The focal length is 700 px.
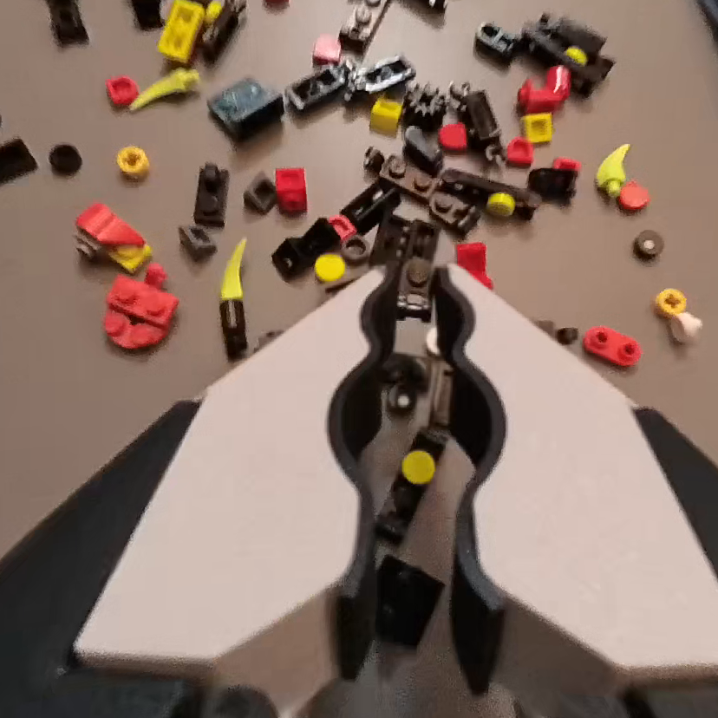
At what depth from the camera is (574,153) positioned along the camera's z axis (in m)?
0.20

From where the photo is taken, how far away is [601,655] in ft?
0.21

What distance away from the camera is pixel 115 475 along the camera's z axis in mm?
87

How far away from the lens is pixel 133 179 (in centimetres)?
19.8

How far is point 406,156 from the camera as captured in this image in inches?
7.92

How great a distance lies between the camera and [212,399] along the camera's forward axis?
9.8cm
